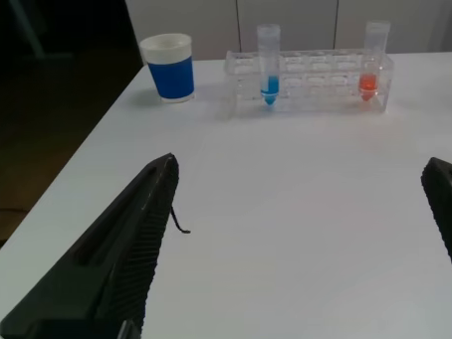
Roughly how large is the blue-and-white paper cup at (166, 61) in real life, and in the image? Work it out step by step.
True size ≈ 10.7 cm
Edges: (164, 34), (169, 101)
Apparent size = √((169 − 164)² + (101 − 34)²) = 67 px
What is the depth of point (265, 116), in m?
0.482
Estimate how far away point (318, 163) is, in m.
0.394
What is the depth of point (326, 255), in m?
0.293
